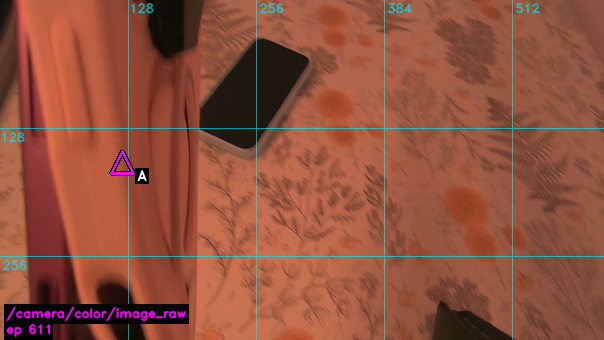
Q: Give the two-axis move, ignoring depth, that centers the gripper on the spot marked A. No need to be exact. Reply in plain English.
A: Correction is 3 cm to the left and 5 cm up.
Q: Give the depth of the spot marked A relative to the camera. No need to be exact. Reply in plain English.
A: Maybe 6 cm.
